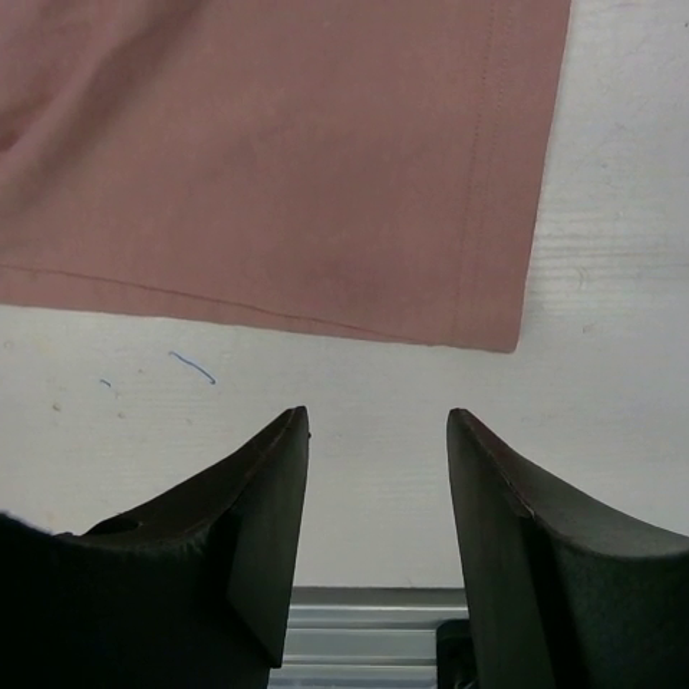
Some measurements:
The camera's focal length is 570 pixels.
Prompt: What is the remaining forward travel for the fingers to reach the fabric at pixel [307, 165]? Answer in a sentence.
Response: The forward offset of the fabric from the gripper's fingertips along the approach axis is 4.3 in.

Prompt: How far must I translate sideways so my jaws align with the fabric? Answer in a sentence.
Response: Seen from the wrist camera, the fabric is offset from the fingertips by 1.1 in left.

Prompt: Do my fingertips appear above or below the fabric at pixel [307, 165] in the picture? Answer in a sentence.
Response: In the picture, the fingertips are below the fabric at pixel [307, 165].

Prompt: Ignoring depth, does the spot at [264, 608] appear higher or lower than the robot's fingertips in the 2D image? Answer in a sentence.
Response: The spot at [264, 608] is lower in the 2D image.

